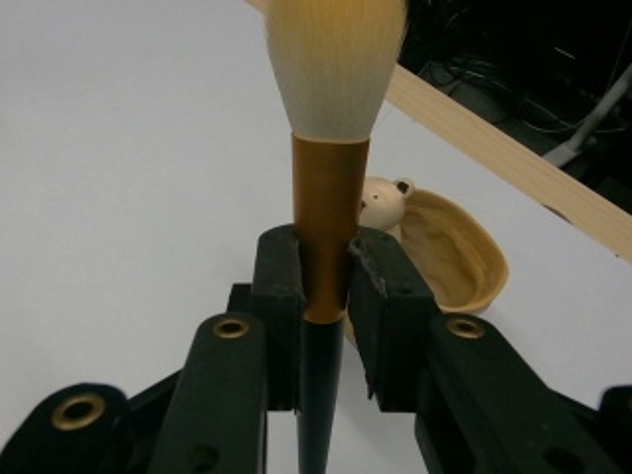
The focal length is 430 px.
The brush at [328, 188] is at a depth of 8 cm.
Looking through the camera, the surface at [166, 257] is about 27 cm away.
From the viewpoint of this photo, the surface at [370, 421] is 23 cm away.
Of the surface at [241, 85] and the surface at [78, 202], nearest the camera position is the surface at [78, 202].
From where the picture was taken, the surface at [87, 182] is about 30 cm away.
